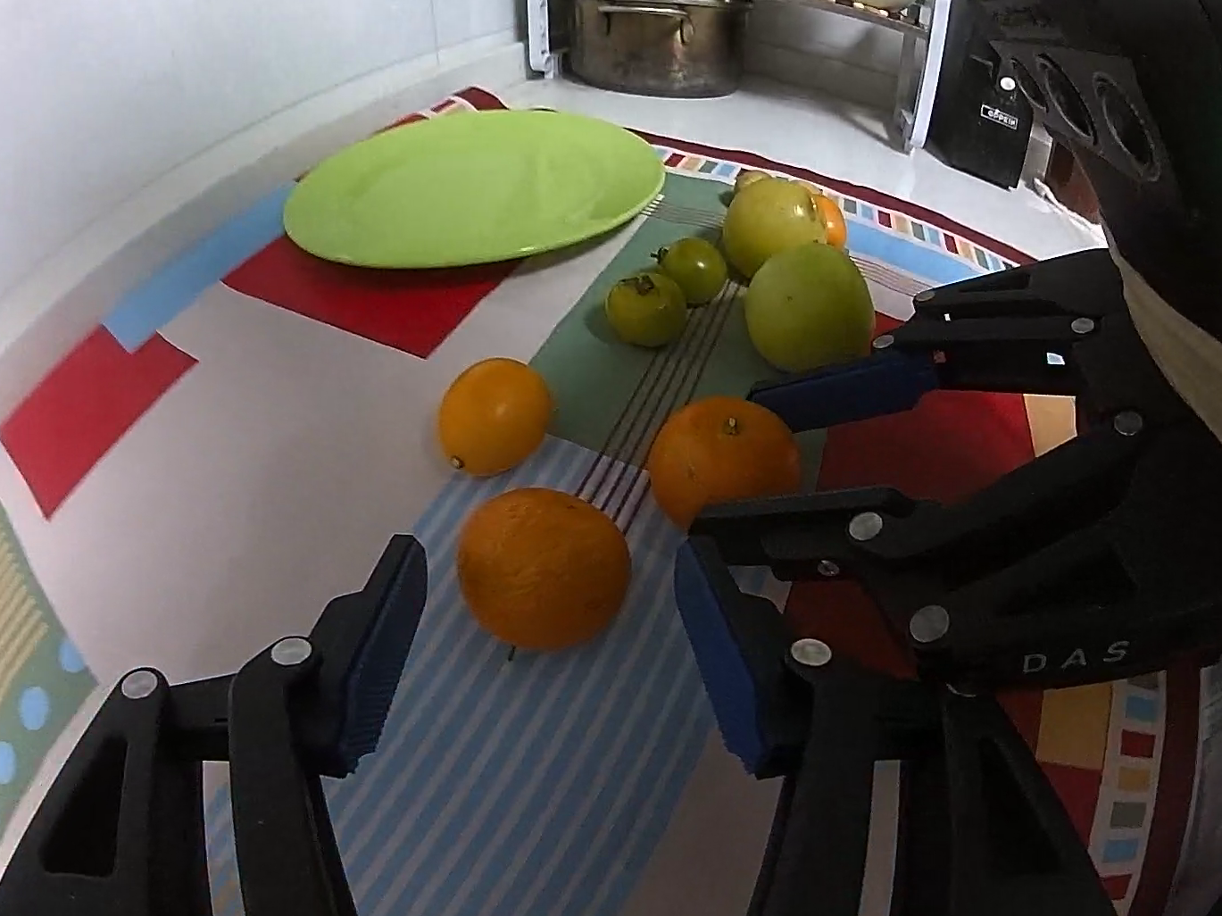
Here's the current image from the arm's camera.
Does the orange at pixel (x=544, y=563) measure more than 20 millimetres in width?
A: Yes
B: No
A
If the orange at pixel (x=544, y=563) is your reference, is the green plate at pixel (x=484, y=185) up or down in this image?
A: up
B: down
A
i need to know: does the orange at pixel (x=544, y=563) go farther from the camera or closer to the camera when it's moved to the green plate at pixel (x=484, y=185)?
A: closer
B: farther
B
